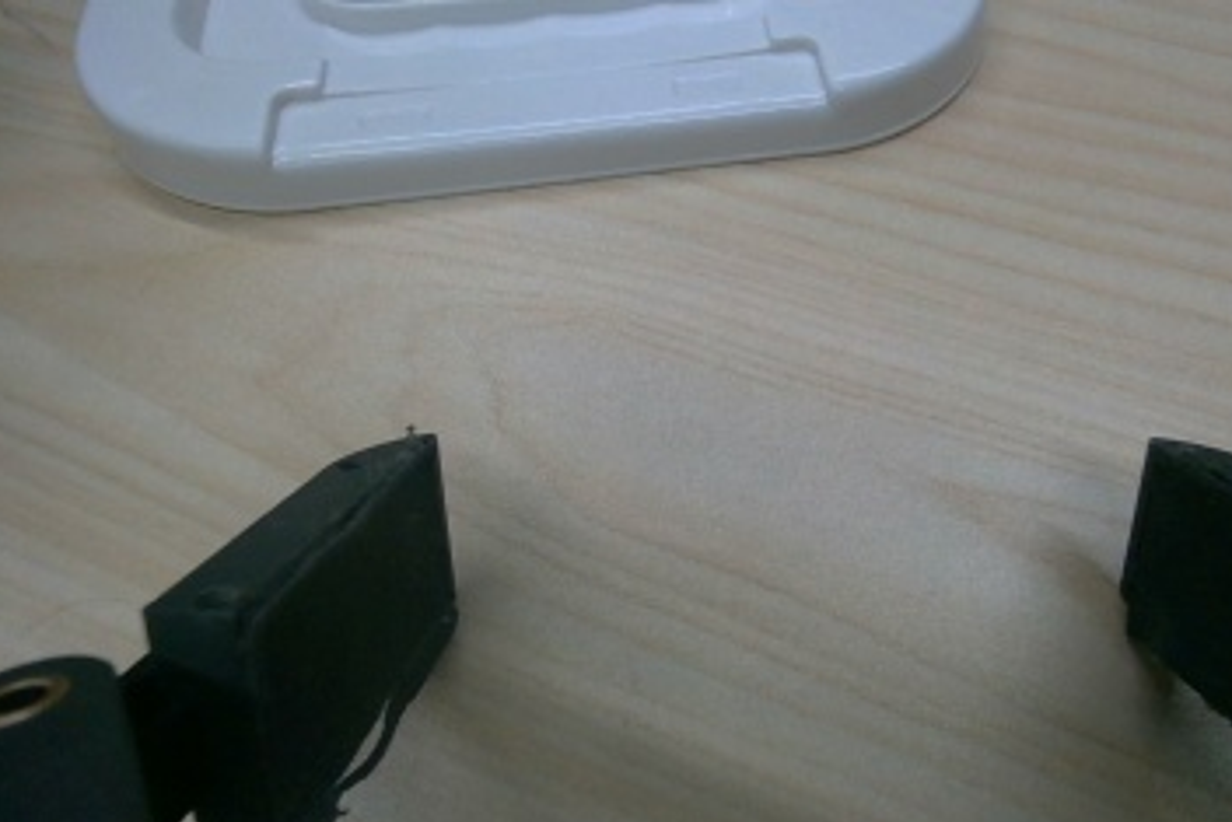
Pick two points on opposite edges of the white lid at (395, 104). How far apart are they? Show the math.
True size ≈ 14.4 cm
Edge pixels: (96, 104), (939, 104)
Apparent size = 939 − 96 = 843 px
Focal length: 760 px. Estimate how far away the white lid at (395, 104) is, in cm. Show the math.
Depth = focal length × true size / apparent size = 760 × 14.4 / 843 = 13.0 cm
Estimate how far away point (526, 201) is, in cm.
13.2
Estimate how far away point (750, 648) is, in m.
0.10
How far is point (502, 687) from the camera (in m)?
0.09
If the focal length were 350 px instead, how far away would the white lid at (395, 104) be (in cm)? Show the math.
Depth = focal length × true size / apparent size = 350 × 14.4 / 843 = 6.0 cm
